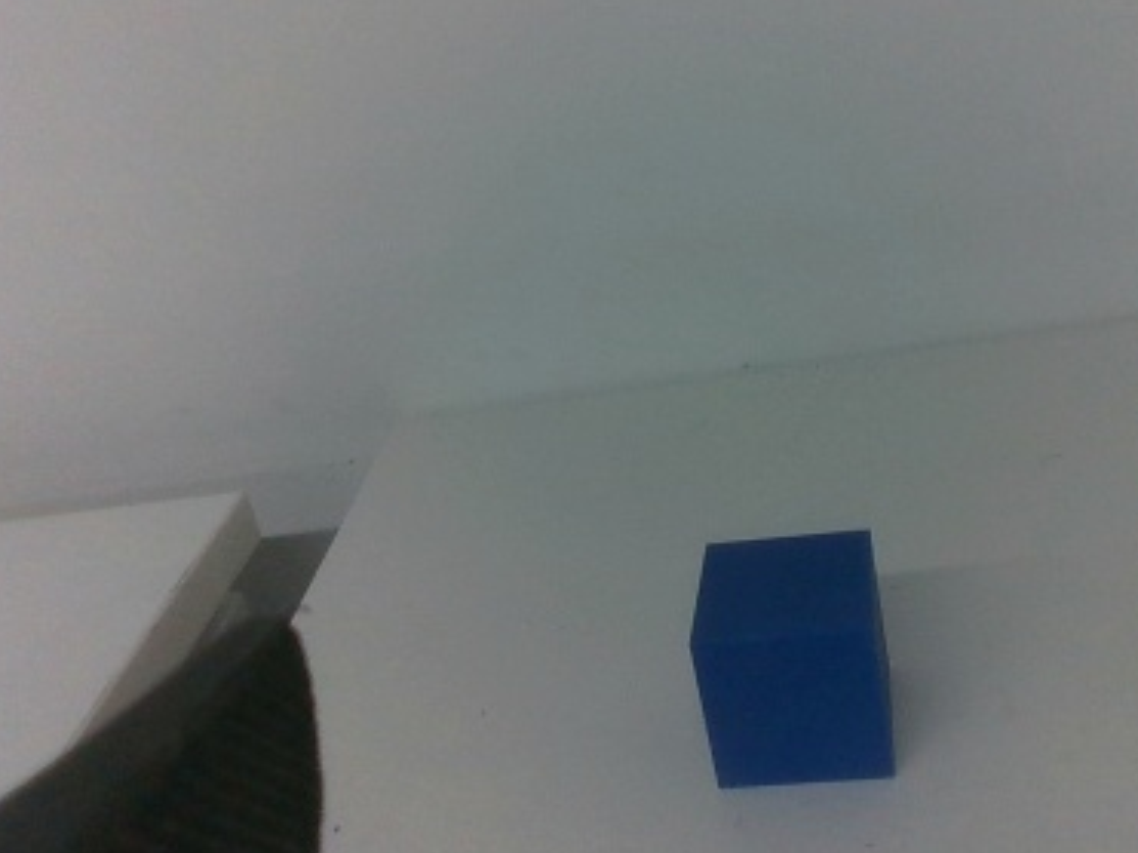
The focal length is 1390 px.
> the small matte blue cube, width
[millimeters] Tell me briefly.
Side to side, the width of the small matte blue cube is about 51 millimeters.
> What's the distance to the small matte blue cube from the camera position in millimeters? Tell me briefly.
From the viewpoint of this photo, the small matte blue cube is 372 millimeters away.
